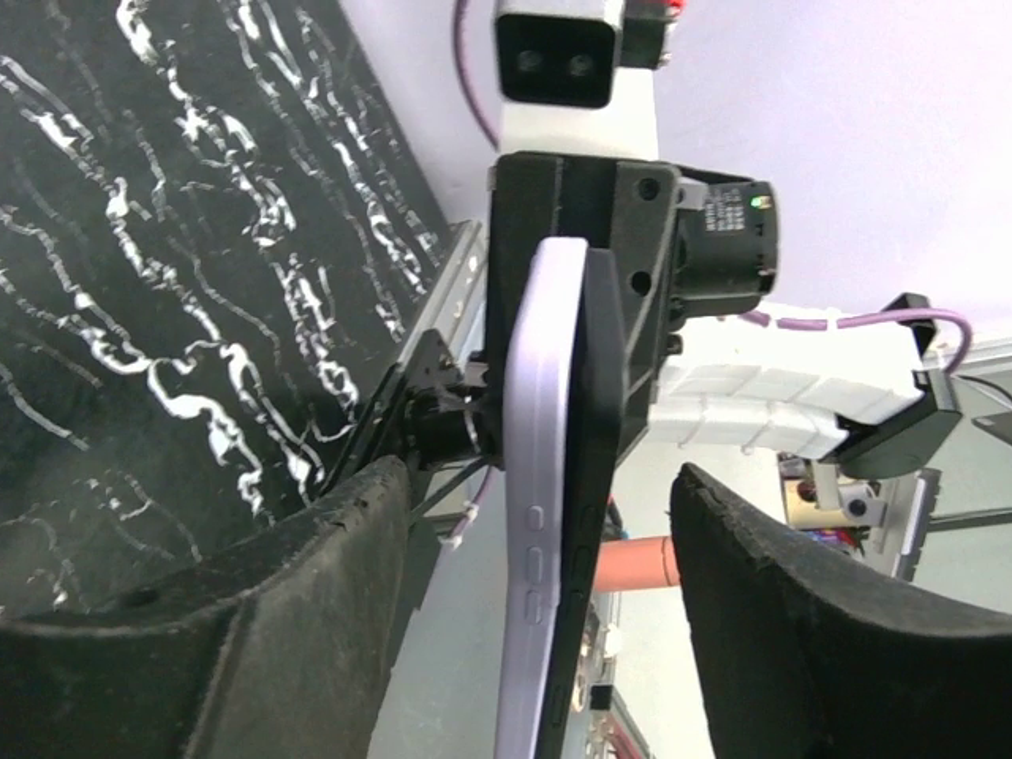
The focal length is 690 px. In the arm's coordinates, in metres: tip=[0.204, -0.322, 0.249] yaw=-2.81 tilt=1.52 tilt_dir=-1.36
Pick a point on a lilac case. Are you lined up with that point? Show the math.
Lilac case: pixel (535, 476)
Going straight down, the gripper lands at: (536, 467)
Gap right in the image ≈ -0.005 m
Gap up in the image ≈ -0.005 m
Image right, in the arm's axes = (cos(yaw), sin(yaw)) = (cos(-2.81), sin(-2.81)) = (-0.946, -0.326)
Image up, in the arm's axes = (-sin(yaw), cos(yaw)) = (0.326, -0.946)
Move = gap right * image right + gap up * image up = -0.005 * (-0.946, -0.326) + (-0.005) * (0.326, -0.946) = (0.003, 0.006) m
Goal = tip + move = (0.204, -0.322) + (0.003, 0.006) = (0.207, -0.316) m
Distance to move = sqrt(0.003^2 + 0.006^2) = 0.007 m
Lined up (within 0.02 m)? 0.007 < 0.02, so yes
